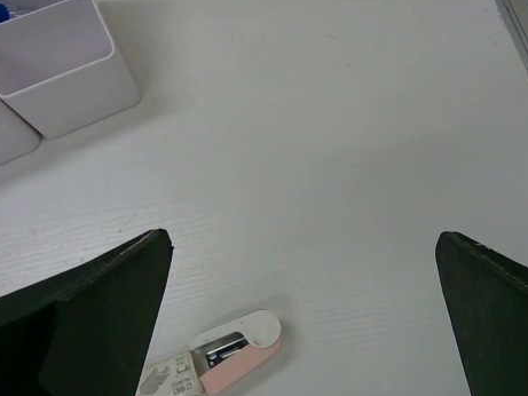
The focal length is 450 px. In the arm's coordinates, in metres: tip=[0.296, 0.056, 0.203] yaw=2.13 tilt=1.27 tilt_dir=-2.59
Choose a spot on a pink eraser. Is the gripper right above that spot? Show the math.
Pink eraser: at (227, 373)
Where the gripper would land: (301, 315)
Error right in the image ~ -0.050 m
Error up in the image ~ -0.041 m
Image right, in the arm's axes = (cos(yaw), sin(yaw)) = (cos(2.13), sin(2.13)) = (-0.531, 0.848)
Image up, in the arm's axes = (-sin(yaw), cos(yaw)) = (-0.848, -0.531)
Move = error right * image right + error up * image up = -0.050 * (-0.531, 0.848) + (-0.041) * (-0.848, -0.531) = (0.061, -0.021) m
Target = tip + move = (0.296, 0.056) + (0.061, -0.021) = (0.357, 0.035) m
Length of the move = sqrt(0.061**2 + (-0.021)**2) = 0.065 m
Lined up (within 0.02 m)? 0.065 >= 0.02, so no
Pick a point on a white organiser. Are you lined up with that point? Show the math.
White organiser: at (50, 62)
Where the gripper would land: (301, 315)
Error right in the image ~ -0.212 m
Error up in the image ~ 0.200 m
Image right, in the arm's axes = (cos(yaw), sin(yaw)) = (cos(2.13), sin(2.13)) = (-0.531, 0.848)
Image up, in the arm's axes = (-sin(yaw), cos(yaw)) = (-0.848, -0.531)
Move = error right * image right + error up * image up = -0.212 * (-0.531, 0.848) + 0.200 * (-0.848, -0.531) = (-0.057, -0.286) m
Target = tip + move = (0.296, 0.056) + (-0.057, -0.286) = (0.239, -0.230) m
Length of the move = sqrt((-0.057)**2 + (-0.286)**2) = 0.292 m
Lined up (within 0.02 m)? 0.292 >= 0.02, so no
